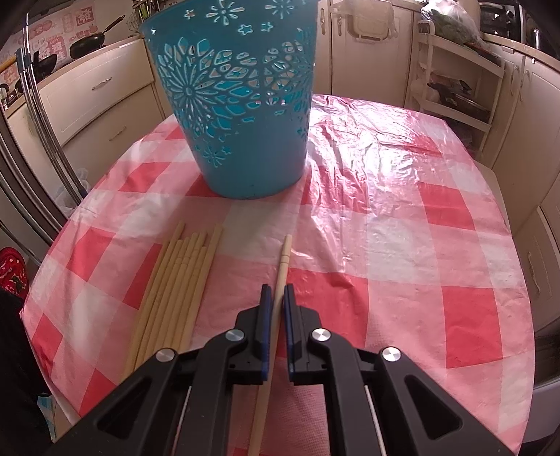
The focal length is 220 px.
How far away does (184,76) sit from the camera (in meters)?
0.101

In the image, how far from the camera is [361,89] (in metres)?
0.879

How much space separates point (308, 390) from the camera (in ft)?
0.297

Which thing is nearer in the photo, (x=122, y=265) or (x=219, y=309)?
(x=219, y=309)

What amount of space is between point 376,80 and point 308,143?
93.1 centimetres

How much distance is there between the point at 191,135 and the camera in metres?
0.146

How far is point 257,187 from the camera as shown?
0.176 meters

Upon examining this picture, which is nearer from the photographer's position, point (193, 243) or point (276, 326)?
point (276, 326)

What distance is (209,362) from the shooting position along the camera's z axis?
6.0 centimetres

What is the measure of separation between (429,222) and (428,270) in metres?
0.048

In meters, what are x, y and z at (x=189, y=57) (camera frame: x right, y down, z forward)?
(-0.050, -0.095, 0.090)

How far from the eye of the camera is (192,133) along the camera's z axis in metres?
0.143

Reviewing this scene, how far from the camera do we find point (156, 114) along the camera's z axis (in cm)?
119.9

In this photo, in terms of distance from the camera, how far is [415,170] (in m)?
0.199

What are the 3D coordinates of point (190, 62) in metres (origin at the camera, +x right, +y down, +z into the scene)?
(-0.050, -0.094, 0.094)

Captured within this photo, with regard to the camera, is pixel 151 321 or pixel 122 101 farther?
pixel 122 101

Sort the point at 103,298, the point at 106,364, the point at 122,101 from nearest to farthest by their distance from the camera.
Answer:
the point at 106,364, the point at 103,298, the point at 122,101

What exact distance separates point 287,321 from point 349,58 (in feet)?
3.637

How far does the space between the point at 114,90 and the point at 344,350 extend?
4.655 feet

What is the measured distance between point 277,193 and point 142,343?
15.4 centimetres

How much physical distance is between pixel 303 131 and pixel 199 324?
0.154 metres

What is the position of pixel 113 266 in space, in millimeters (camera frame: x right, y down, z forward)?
(-141, 31, 149)

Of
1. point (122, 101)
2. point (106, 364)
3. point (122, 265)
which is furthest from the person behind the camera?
point (122, 101)
